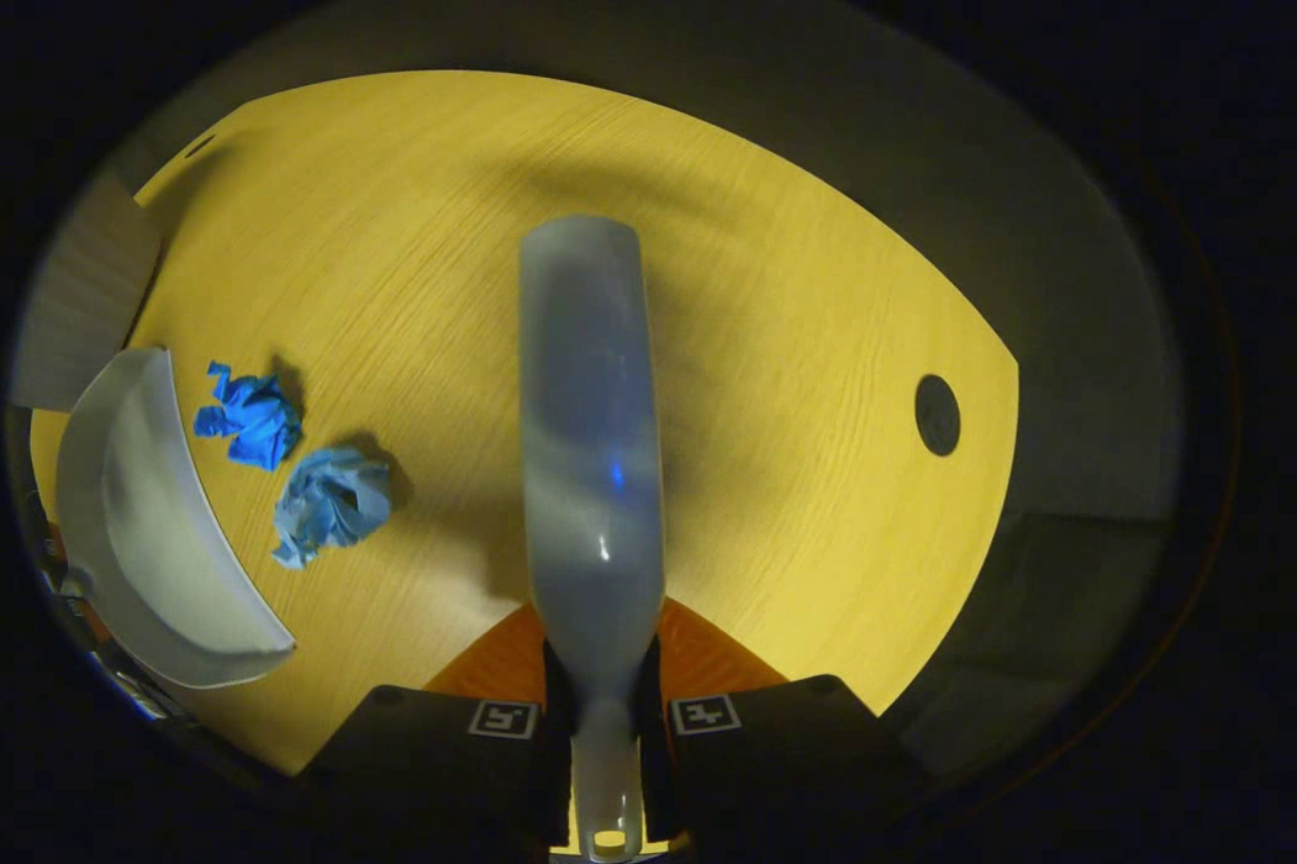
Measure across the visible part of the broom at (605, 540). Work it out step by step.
Real span ≈ 3.5 cm
Edges: (527, 545), (662, 537)
Apparent span = √((662 - 527)² + (545 - 537)²) = 135 px
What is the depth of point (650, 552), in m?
0.10
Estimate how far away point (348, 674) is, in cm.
15.8
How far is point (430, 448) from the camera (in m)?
0.17
